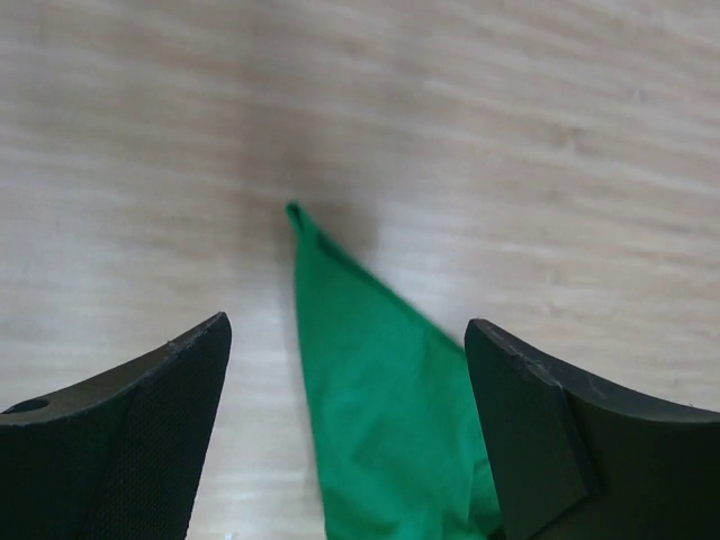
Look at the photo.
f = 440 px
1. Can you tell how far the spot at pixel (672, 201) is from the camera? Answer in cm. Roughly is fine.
22 cm
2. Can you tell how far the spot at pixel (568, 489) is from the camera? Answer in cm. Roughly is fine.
8 cm
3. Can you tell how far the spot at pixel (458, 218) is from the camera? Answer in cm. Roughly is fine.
20 cm
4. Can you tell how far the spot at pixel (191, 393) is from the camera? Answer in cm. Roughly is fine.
11 cm
